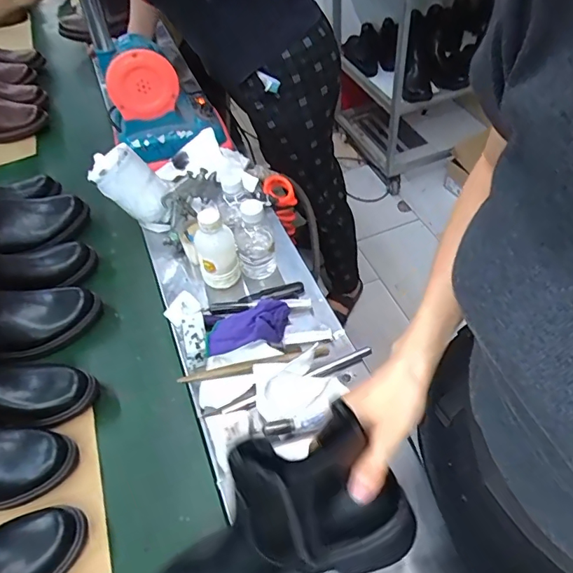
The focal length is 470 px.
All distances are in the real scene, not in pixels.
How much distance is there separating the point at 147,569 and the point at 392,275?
1430mm

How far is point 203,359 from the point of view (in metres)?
0.643

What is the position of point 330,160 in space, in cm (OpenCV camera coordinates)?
(11.8, -33.8, 126.3)

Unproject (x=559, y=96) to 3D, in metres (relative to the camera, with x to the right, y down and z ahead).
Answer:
(0.118, -0.082, 0.202)

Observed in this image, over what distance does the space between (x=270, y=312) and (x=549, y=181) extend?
0.458 meters

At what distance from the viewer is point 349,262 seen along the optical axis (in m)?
1.506

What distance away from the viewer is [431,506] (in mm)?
518

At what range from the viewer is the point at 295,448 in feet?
2.016

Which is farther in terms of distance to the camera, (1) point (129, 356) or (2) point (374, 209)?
(2) point (374, 209)

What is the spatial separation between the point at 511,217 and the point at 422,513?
395 mm

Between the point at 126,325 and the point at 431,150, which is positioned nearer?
the point at 126,325

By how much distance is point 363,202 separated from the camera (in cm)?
197.7

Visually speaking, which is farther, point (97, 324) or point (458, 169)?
point (458, 169)

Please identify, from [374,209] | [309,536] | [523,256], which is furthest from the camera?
[374,209]

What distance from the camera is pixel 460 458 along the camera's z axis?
1.251 feet

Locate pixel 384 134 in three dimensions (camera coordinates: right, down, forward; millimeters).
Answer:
(487, -756, 2342)

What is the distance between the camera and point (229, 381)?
24.28 inches

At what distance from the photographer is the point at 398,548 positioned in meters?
0.396

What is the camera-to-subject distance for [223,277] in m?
0.723

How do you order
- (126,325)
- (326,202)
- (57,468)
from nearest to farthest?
(57,468) → (126,325) → (326,202)

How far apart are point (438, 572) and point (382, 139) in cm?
214.1

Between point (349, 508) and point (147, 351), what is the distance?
0.430 metres

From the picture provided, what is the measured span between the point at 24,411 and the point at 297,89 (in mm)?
852
